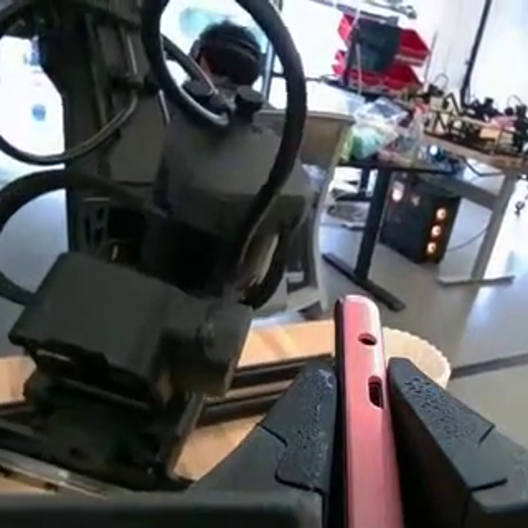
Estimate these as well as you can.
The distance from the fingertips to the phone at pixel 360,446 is 3 cm.
